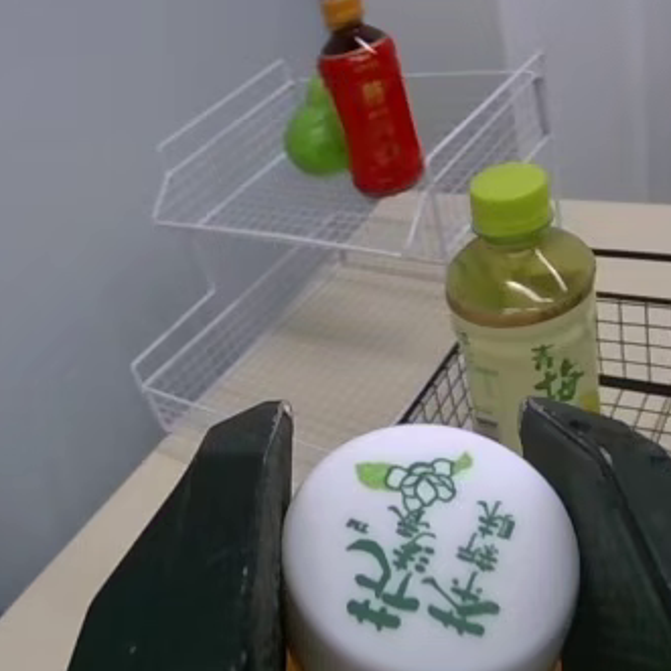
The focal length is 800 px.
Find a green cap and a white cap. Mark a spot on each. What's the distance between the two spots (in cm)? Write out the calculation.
Green cap: pixel (509, 193), depth ≈ 29.4 cm
White cap: pixel (428, 548), depth ≈ 7.6 cm
Offset in the image plane ≈ 9.3 cm
Depth offset = 29.4 − 7.6 = 21.8 cm
Total distance = √(offset in the image plane² + depth offset²) = √(9.3² + 21.8²) = 23.7 cm
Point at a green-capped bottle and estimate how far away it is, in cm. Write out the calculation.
Position in the image: (519, 286)
Edge pixels: (451, 309), (595, 305)
Size in the image = √((595 − 451)² + (309 − 305)²) = 144 px
Actual size ≈ 5.6 cm
Distance from the camera = focal length × actual size ÷ size in the image = 800 × 5.6 ÷ 144 = 31.1 cm
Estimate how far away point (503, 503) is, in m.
0.079
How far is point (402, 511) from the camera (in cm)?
7.9
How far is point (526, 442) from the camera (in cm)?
9.5
